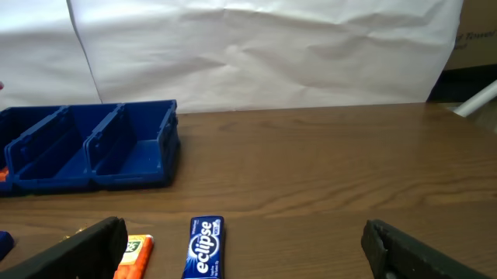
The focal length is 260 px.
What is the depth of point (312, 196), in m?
0.360
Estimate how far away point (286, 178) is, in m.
0.396
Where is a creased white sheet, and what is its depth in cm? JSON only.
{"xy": [45, 76], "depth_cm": 54.5}
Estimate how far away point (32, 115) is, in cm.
46.0
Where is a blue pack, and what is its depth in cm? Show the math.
Position in the image: (204, 266)
Opposite edges: (188, 246), (224, 247)
Apparent size = √((224 - 188)² + (247 - 246)²) = 36 px
True size ≈ 3.6 cm
Depth = focal length · true size / apparent size = 260 · 3.6 / 36 = 26.0 cm
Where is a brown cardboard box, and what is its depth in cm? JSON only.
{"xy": [475, 49], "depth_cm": 68.1}
